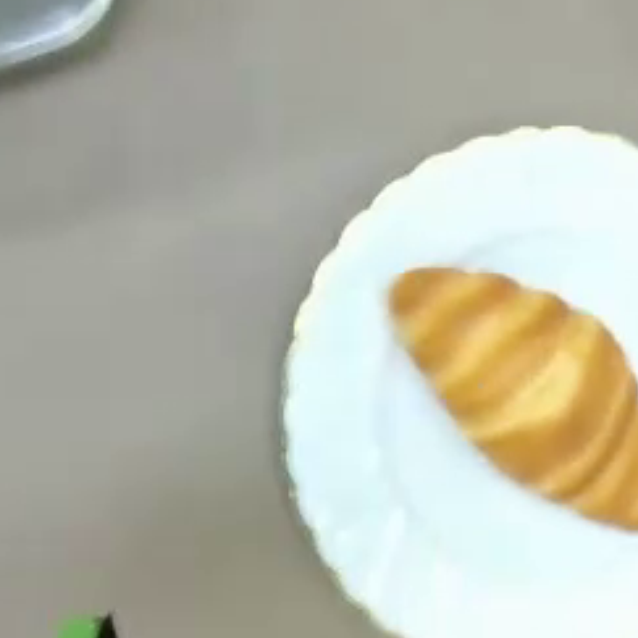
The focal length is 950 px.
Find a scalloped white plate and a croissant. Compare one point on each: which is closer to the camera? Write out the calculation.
Scalloped white plate: at (497, 581), depth ≈ 38.5 cm
Croissant: at (539, 384), depth ≈ 34.1 cm
Depths: 34.1 < 38.5
Closer to the camera: croissant
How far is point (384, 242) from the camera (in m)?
0.371
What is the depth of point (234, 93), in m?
0.376
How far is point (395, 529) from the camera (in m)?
0.379
